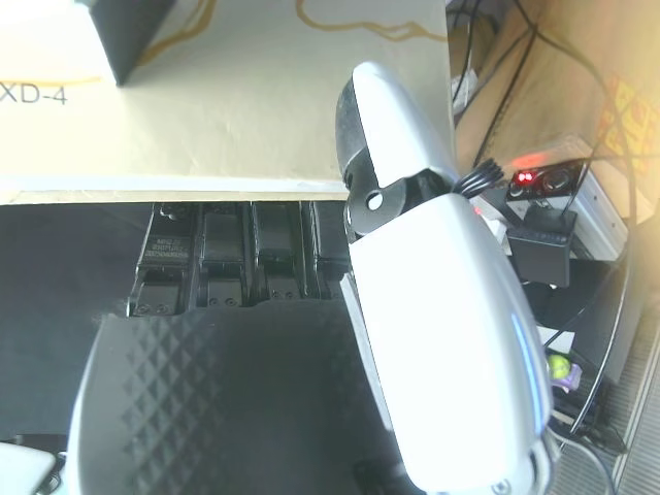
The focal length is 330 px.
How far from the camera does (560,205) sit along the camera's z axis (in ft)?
1.243

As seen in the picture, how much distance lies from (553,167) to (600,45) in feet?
0.556

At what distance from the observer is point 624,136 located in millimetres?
359

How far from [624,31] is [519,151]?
0.194m

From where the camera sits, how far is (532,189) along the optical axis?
400mm

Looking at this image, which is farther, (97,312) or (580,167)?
(97,312)

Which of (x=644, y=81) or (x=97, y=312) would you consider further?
(x=97, y=312)

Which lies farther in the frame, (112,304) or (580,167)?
(112,304)

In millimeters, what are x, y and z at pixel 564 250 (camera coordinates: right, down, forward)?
(277, -18, 381)

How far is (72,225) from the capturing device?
19.51 inches

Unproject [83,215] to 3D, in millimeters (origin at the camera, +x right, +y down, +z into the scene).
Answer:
(-392, -80, 503)

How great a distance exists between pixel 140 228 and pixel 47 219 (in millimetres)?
130

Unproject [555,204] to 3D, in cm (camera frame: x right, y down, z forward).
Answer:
(26.7, -7.3, 38.3)

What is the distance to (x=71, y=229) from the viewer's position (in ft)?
1.622

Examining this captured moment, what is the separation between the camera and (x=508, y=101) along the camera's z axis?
1.512 ft

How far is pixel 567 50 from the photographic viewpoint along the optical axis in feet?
1.341

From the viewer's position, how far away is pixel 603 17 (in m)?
0.389

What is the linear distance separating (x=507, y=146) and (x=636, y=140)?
0.140 m

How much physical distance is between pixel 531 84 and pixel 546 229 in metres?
0.211

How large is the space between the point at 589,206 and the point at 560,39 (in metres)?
0.248

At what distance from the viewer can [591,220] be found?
0.377 meters
